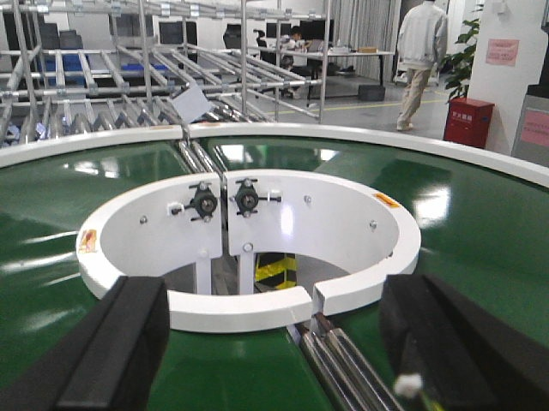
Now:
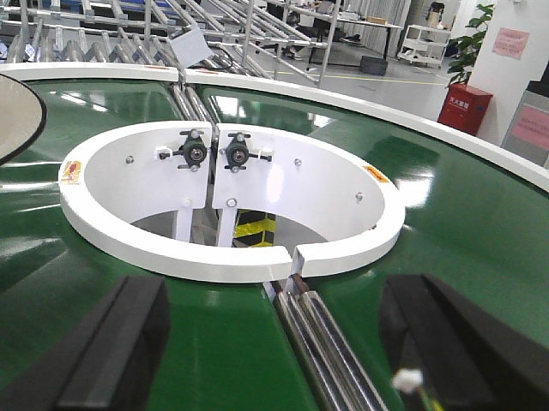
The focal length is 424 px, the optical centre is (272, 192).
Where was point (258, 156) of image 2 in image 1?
[268, 198]
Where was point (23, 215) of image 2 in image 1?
[45, 289]
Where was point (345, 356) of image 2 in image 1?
[379, 393]
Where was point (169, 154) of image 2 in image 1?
[181, 209]
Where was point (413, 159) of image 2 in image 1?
[421, 180]
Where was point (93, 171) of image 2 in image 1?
[108, 237]
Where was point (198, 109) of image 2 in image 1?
[204, 161]
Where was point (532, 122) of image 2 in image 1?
[538, 125]
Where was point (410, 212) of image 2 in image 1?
[426, 234]
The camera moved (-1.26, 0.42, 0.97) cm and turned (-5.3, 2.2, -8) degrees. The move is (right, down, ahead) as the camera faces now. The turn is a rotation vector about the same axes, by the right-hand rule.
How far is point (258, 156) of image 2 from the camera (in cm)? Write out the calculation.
In image 1: (268, 198)
Lens distortion: small
Without the rotation = (268, 198) rotated by (5.3, -2.2, 8) degrees = (254, 157)
Disparity in x = 254 - 258 = -4 px, too small to triangulate
Estimated depth ≈ 110.8 cm
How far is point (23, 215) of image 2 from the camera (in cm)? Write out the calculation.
In image 1: (45, 289)
Lens distortion: small
Without the rotation = (45, 289) rotated by (5.3, -2.2, 8) degrees = (18, 217)
Disparity in x = 18 - 23 = -5 px, too small to triangulate
Estimated depth ≈ 67.8 cm
